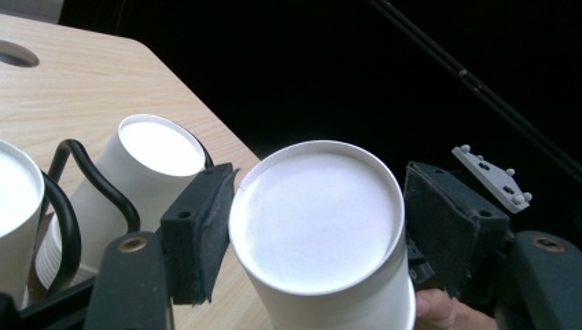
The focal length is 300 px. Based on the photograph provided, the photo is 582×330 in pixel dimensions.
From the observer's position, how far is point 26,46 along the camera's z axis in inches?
14.86

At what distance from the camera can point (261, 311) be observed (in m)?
0.320

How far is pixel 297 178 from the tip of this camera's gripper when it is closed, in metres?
0.014

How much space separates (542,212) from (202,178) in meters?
1.182

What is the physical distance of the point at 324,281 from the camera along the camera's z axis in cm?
7.9

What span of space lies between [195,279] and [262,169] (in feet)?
0.148

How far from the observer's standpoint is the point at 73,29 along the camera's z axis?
0.468 meters

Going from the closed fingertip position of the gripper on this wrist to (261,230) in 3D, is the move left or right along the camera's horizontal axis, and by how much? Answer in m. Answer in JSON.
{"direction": "left", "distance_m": 0.019}

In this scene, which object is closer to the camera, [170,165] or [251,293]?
[170,165]

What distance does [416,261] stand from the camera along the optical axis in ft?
0.592

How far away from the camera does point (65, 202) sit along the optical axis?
132mm

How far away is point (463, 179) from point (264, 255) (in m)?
0.171

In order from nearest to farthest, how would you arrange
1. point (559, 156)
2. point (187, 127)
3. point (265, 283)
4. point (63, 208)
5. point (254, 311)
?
point (265, 283) → point (63, 208) → point (254, 311) → point (187, 127) → point (559, 156)

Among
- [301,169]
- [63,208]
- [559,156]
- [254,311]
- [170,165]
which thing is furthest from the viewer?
[559,156]

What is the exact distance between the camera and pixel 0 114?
0.289 meters

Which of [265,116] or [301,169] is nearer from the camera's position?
[301,169]

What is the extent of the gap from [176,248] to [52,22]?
81.94 inches

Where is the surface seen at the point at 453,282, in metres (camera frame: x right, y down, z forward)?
(0.040, 0.029, 0.073)

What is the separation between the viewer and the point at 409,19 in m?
0.922

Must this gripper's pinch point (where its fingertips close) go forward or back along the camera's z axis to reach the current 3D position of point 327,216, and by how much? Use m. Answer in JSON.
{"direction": "back", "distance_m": 0.023}

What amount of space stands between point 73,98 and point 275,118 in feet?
2.672

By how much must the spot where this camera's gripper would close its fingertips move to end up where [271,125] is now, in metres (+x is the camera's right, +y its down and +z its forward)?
(-0.088, -0.160, 1.046)

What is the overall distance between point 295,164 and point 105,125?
1.145 ft

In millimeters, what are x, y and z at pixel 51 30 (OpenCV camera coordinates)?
(-350, -196, 431)

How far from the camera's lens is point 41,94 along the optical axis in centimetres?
33.7

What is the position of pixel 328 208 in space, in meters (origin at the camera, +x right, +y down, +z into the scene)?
(0.012, 0.013, 0.092)

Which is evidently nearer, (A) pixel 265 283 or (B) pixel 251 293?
(A) pixel 265 283
